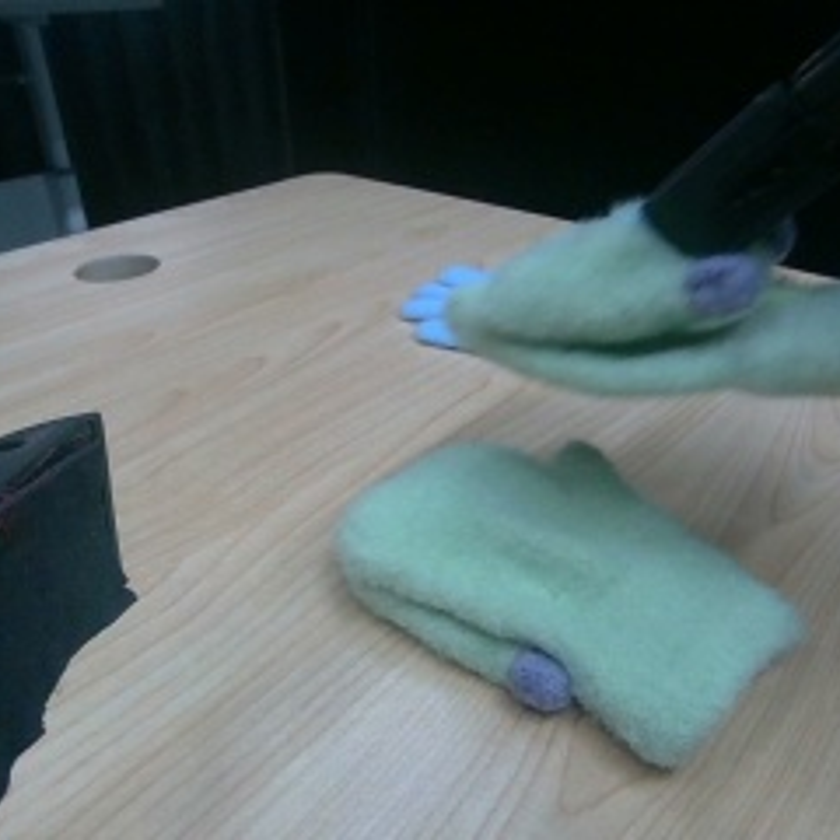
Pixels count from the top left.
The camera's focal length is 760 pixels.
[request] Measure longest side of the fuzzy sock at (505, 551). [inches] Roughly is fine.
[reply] 4 inches
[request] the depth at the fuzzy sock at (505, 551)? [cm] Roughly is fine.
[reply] 20 centimetres
